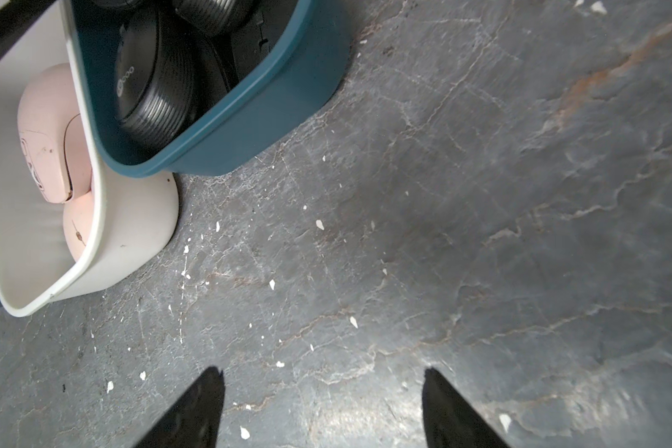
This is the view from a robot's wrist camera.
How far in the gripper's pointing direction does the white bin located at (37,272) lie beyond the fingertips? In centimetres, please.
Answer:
Approximately 13.3 centimetres.
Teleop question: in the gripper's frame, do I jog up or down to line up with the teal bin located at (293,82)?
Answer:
Up.
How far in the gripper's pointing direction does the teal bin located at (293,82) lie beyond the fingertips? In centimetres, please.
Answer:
Approximately 8.3 centimetres.
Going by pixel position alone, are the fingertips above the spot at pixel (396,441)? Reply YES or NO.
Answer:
YES.
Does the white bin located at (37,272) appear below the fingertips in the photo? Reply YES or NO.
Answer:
NO.
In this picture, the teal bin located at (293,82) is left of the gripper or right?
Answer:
Left.
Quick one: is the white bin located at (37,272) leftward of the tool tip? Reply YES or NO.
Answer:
YES.
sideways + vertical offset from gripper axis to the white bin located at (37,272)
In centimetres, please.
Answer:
24.7 centimetres left, then 5.9 centimetres down.
